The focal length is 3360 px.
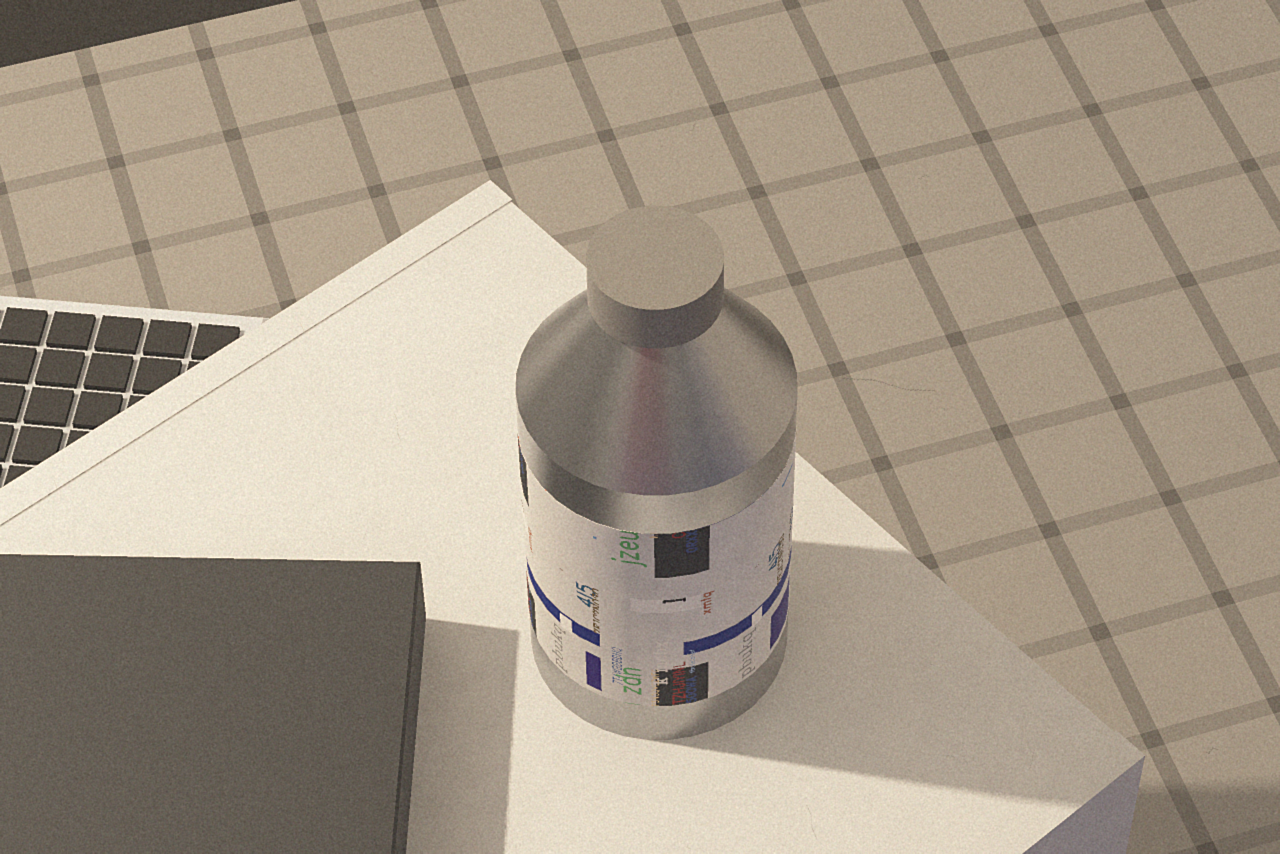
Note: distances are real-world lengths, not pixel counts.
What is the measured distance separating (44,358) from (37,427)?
1.33 inches

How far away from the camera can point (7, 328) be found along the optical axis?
51.30 inches

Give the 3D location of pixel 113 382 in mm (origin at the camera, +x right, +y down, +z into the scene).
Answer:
(-201, -17, 1286)

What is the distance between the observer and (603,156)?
1.379m

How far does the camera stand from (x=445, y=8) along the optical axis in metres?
1.433

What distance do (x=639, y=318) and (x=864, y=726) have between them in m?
0.149

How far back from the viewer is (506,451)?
87.6 centimetres

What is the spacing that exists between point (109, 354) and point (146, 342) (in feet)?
0.049

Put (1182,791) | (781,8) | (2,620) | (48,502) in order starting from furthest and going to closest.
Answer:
(781,8) > (1182,791) > (48,502) > (2,620)

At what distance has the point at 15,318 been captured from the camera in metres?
1.306

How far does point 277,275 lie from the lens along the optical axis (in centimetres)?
134.1

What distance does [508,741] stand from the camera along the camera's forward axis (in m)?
0.821

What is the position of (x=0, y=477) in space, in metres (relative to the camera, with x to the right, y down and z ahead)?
(-0.240, 0.019, 1.262)

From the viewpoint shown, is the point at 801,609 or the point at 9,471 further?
the point at 9,471

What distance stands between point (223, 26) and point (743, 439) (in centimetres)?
73.2

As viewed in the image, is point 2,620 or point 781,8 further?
point 781,8

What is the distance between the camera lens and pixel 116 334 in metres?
1.300

